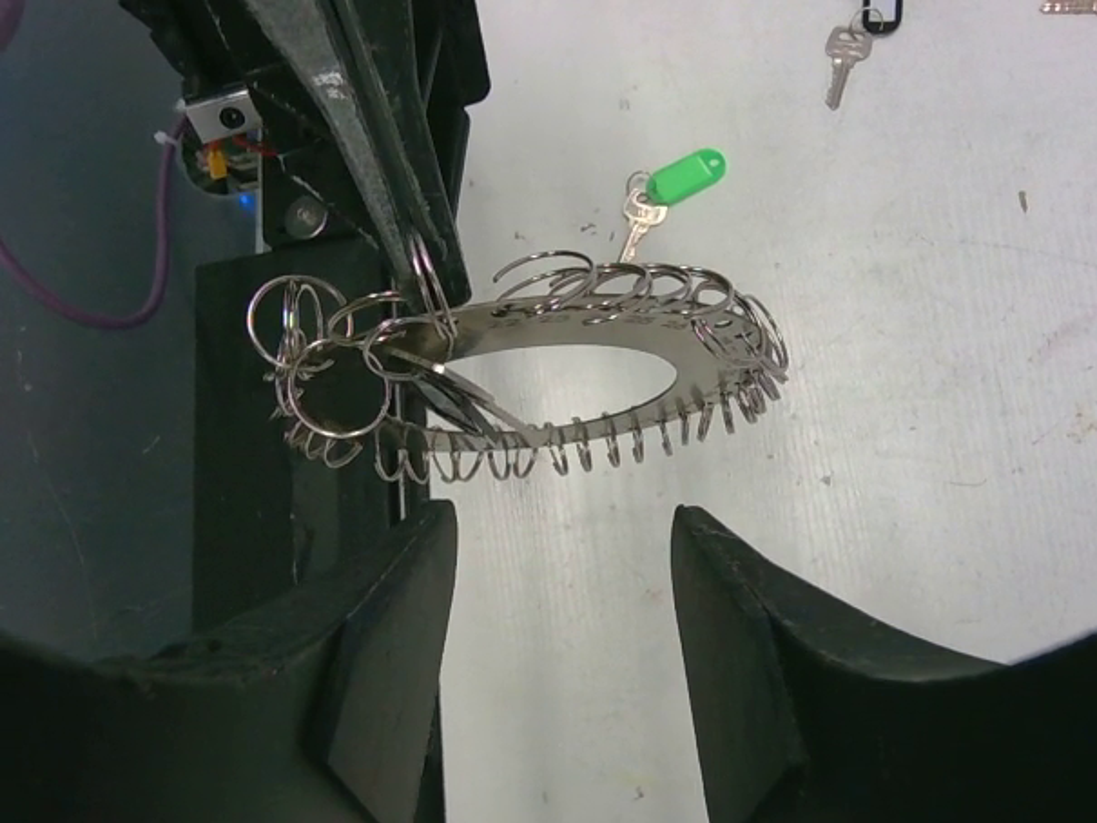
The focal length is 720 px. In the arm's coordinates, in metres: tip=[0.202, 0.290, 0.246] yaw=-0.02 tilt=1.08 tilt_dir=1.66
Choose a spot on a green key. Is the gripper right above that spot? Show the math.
Green key: at (698, 171)
Going straight down, the gripper lands at: (657, 556)
Offset right in the picture ≈ 0.030 m
Offset up in the picture ≈ 0.222 m
Picture right, in the arm's axes = (cos(yaw), sin(yaw)) = (cos(-0.02), sin(-0.02)) = (1.000, -0.020)
Picture up, in the arm's axes = (-sin(yaw), cos(yaw)) = (0.020, 1.000)
Move = offset right × picture right + offset up × picture up = 0.030 × (1.000, -0.020) + 0.222 × (0.020, 1.000) = (0.034, 0.221) m
Target = tip + move = (0.202, 0.290) + (0.034, 0.221) = (0.236, 0.511) m
Length of the move = √(0.034² + 0.221²) = 0.224 m
Lined up (within 0.02 m)? 0.224 ≥ 0.02, so no
